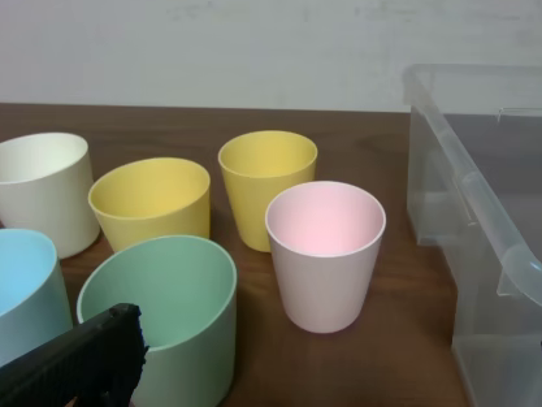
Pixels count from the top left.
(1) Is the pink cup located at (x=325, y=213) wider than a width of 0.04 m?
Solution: Yes.
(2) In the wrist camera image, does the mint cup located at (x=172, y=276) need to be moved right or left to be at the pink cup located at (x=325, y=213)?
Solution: right
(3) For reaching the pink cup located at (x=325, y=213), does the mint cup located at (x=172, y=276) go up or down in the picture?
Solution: up
